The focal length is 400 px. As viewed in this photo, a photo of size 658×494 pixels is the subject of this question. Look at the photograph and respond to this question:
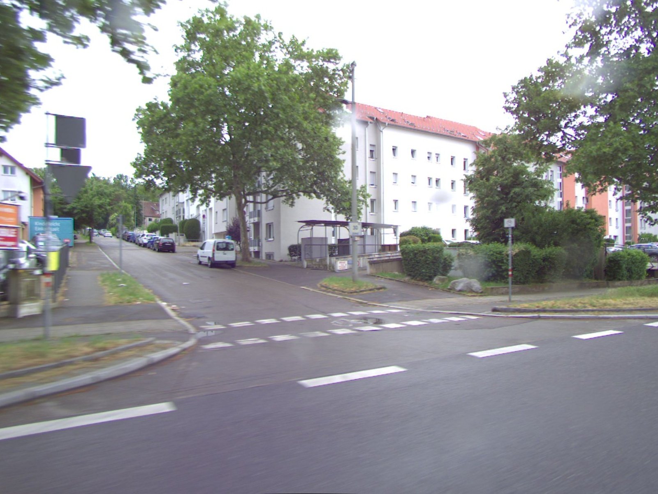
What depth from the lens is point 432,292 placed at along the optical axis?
53.7ft

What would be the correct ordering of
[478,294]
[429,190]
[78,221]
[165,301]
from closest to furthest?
[165,301], [478,294], [429,190], [78,221]

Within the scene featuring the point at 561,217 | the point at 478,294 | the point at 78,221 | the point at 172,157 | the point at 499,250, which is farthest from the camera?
the point at 78,221

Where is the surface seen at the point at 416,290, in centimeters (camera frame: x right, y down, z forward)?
(356, 168, 1666)

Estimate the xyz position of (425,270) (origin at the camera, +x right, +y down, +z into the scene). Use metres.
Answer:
(4.49, 1.07, 19.11)

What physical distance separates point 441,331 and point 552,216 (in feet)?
54.0

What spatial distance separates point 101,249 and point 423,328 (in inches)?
1507

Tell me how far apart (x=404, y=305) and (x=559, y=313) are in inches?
168

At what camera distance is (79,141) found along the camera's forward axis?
25.7 ft

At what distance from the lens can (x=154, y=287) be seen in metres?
15.6

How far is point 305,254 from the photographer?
2976 cm

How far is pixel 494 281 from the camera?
18344 mm

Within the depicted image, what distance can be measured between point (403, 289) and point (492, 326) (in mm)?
7906

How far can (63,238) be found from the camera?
39.0m

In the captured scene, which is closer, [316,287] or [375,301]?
[375,301]

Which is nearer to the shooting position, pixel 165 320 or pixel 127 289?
pixel 165 320

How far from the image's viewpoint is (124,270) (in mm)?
20247

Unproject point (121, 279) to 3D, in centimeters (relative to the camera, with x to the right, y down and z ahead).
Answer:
(-834, 125, 1590)

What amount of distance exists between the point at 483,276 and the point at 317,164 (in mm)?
11809

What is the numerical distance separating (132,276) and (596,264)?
2642cm

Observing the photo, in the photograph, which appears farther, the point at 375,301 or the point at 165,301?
the point at 375,301

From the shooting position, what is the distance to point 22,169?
134 feet

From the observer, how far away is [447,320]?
981 centimetres
